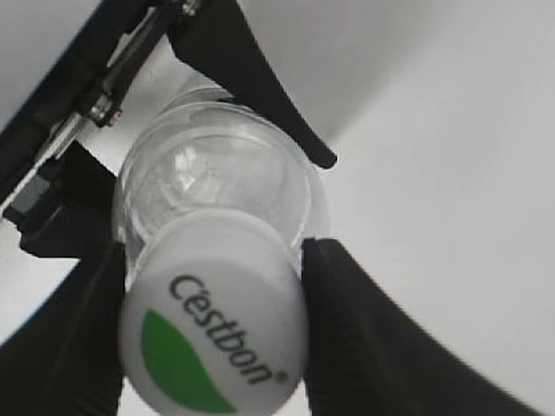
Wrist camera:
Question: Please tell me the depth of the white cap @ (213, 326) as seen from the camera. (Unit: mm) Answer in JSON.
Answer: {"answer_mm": 98}

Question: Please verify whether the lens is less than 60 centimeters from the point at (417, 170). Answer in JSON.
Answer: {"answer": true}

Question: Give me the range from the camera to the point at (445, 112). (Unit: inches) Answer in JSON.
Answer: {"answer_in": 10}

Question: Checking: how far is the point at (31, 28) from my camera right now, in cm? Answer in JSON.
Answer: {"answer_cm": 9}

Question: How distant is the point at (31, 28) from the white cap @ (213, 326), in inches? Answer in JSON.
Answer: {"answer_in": 2}

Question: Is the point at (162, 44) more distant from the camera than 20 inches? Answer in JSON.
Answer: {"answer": false}

